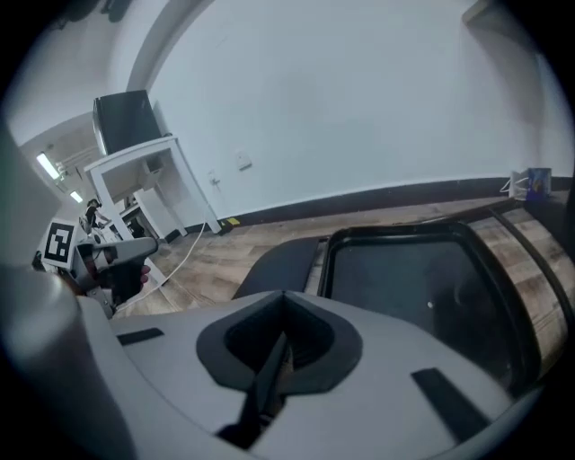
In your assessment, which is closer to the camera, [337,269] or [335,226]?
[337,269]

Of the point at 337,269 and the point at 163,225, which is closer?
the point at 337,269

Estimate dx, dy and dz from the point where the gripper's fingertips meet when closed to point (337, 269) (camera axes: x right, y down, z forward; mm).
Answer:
(137, 52, 213)

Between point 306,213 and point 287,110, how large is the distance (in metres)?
0.440

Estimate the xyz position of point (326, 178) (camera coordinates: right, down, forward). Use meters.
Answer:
(0.163, -0.194, 0.510)

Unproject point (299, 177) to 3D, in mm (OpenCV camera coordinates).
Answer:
(60, -210, 552)

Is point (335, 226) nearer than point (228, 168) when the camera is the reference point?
Yes

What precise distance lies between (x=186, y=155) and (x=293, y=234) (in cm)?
88.2

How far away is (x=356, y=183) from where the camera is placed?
18.68 inches

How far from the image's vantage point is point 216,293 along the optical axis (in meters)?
0.412

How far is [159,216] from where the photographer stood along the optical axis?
1317 millimetres

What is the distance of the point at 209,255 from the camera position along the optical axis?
2.280 feet

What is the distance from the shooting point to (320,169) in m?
0.500

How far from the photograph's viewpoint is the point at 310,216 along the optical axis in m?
0.630

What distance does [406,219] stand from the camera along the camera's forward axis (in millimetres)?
373

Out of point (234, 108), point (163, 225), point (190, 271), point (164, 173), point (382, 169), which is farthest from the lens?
point (163, 225)

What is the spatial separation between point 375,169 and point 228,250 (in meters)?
0.741

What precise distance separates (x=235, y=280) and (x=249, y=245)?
0.690ft

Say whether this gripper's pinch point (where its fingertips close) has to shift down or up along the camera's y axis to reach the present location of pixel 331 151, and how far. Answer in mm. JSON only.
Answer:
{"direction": "up", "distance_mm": 330}

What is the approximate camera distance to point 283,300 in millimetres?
100

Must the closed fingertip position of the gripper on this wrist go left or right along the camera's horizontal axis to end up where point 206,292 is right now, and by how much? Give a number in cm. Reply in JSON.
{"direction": "left", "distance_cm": 28.6}

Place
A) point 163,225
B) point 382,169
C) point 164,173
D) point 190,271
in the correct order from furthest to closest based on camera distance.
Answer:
point 163,225 > point 164,173 > point 190,271 > point 382,169

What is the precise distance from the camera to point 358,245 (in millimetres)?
350

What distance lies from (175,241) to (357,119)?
1.916 meters

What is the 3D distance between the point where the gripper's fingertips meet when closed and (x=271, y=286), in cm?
24.5

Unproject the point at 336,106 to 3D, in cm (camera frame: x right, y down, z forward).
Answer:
(17.1, -40.5, 35.0)

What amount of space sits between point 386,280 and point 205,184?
102.5cm
